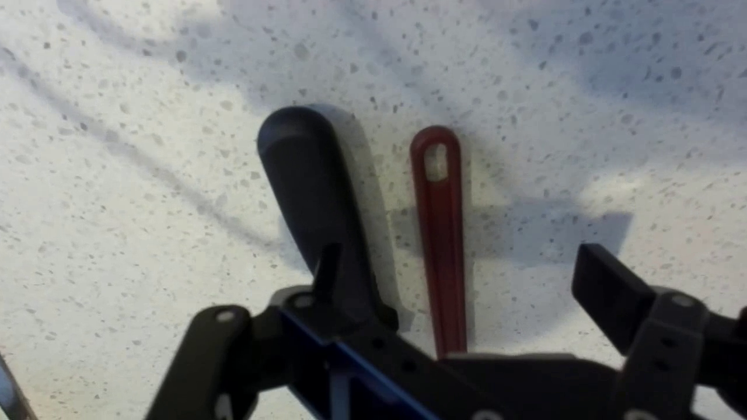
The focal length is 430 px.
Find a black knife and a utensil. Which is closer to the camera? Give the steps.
Black knife: at (312, 186), depth ≈ 15.6 cm
Utensil: at (438, 251), depth ≈ 19.2 cm
Compare the depths: 15.6 < 19.2
Answer: black knife
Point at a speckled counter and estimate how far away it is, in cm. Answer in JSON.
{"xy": [128, 251], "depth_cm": 19.4}
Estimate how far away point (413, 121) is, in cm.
16.4
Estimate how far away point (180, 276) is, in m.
0.204
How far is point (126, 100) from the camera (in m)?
0.155
